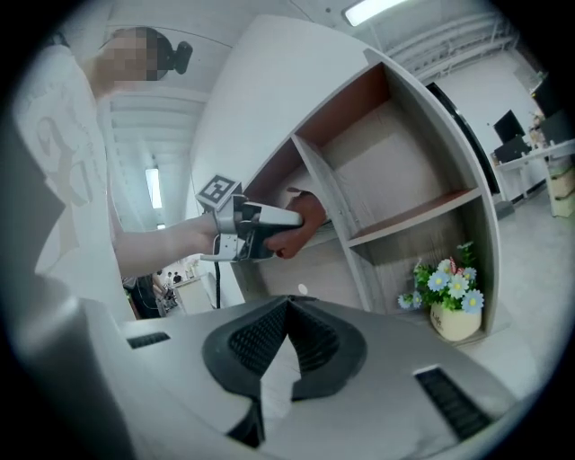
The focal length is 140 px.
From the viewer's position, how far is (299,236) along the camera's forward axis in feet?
0.735

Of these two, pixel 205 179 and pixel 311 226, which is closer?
pixel 311 226

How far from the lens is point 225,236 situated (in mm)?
211

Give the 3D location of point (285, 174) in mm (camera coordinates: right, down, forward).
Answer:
(-6, -191, 468)

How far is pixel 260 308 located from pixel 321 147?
437 millimetres

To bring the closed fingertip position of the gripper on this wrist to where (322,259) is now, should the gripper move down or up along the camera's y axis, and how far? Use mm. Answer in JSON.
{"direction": "down", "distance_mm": 58}

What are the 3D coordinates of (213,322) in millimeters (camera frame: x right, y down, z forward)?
(-41, 54, 61)

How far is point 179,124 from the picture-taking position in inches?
51.16

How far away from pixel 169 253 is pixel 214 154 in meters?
1.186

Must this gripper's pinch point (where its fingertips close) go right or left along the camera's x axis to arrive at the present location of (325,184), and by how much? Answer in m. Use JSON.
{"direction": "right", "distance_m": 0.094}

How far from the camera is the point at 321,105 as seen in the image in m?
0.224

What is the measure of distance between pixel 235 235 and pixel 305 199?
0.149 meters

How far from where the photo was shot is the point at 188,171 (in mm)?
1948

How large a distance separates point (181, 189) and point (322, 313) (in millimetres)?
3462

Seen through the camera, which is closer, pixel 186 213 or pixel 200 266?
pixel 200 266

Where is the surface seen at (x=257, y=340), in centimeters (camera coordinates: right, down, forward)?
(-1.8, 6.9, 6.8)

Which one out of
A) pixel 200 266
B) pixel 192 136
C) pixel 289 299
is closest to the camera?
pixel 289 299

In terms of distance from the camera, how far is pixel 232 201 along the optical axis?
21.1cm

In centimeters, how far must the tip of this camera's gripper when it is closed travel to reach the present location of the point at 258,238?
14.6

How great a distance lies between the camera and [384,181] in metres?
0.286

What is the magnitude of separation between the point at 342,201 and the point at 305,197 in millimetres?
117

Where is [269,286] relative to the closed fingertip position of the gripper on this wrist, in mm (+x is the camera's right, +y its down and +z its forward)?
(-87, 271, 604)

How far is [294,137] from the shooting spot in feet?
0.942

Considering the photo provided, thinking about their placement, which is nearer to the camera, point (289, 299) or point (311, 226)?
point (289, 299)

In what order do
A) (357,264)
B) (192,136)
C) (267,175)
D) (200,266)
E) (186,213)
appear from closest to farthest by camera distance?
(357,264), (267,175), (192,136), (200,266), (186,213)

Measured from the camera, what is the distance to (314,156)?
1.015 feet

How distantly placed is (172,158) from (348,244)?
2.850 meters
